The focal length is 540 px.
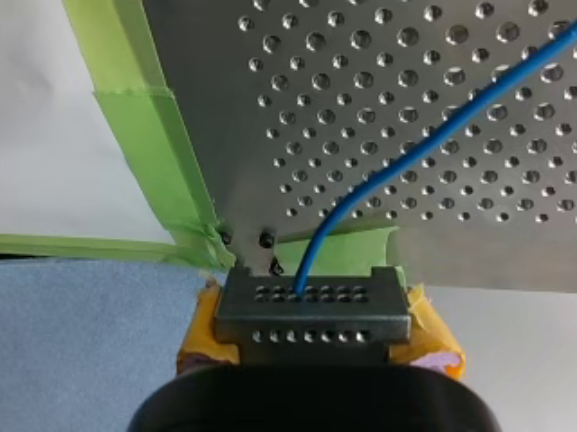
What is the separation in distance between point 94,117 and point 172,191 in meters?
0.063

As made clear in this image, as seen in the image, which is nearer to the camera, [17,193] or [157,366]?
[17,193]

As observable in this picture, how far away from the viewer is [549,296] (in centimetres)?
35.7

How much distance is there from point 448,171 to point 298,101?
90 mm

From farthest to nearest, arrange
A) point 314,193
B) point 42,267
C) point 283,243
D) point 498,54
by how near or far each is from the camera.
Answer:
point 42,267, point 283,243, point 314,193, point 498,54

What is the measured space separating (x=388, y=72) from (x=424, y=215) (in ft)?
0.332

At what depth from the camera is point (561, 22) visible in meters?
0.221

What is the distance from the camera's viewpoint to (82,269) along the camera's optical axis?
0.439 meters

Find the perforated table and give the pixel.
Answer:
(549,234)

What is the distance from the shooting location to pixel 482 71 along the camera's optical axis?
24.4 centimetres

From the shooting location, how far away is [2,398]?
1.742 ft

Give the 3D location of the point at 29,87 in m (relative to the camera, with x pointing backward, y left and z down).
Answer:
(-0.308, 0.143, -0.071)

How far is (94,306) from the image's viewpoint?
0.462 metres

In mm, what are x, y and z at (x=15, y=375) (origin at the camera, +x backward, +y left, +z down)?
(-510, 254, 149)

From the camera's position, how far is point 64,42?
0.280m

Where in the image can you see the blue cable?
(428, 143)

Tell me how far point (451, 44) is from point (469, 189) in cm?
9.2

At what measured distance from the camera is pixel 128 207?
37.0 cm

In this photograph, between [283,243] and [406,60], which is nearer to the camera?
[406,60]
